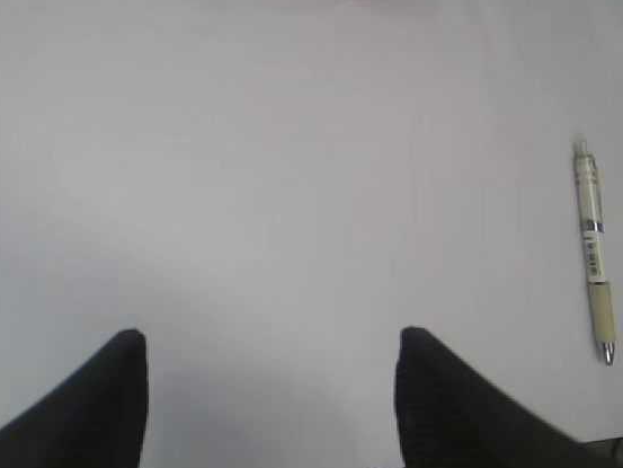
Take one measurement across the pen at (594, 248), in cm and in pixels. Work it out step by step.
True size: about 14.5 cm
Endpoints: (582, 138), (607, 365)
Size in pixels = sqrt((607 - 582)^2 + (365 - 138)^2) = 228 px
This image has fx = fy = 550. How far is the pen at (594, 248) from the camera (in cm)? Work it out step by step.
Distance from the camera = focal length * true size / size in pixels = 550 * 14.5 / 228 = 35.0 cm
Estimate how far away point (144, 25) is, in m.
0.303
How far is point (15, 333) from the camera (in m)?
0.279
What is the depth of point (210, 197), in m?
0.306
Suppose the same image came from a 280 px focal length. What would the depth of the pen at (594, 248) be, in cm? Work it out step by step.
Distance from the camera = focal length * true size / size in pixels = 280 * 14.5 / 228 = 17.8 cm
